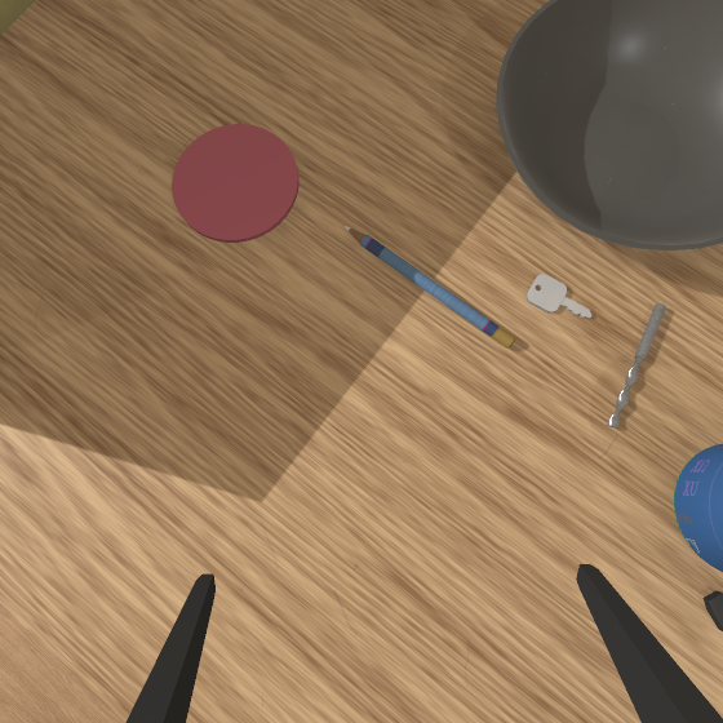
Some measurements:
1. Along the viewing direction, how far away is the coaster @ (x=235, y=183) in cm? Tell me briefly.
Around 35 centimetres.
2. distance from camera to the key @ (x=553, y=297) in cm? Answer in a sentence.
I'd say 32 centimetres.
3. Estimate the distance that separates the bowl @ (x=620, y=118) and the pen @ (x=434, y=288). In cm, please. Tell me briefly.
Approximately 17 centimetres.
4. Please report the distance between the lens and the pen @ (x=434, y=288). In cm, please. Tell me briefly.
Roughly 32 centimetres.
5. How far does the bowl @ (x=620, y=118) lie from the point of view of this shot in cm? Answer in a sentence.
I'd say 35 centimetres.
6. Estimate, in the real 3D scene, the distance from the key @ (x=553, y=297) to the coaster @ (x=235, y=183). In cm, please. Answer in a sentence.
It comes to 22 centimetres.
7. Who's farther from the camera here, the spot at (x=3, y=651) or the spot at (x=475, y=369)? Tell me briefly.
The spot at (x=3, y=651), by depth.
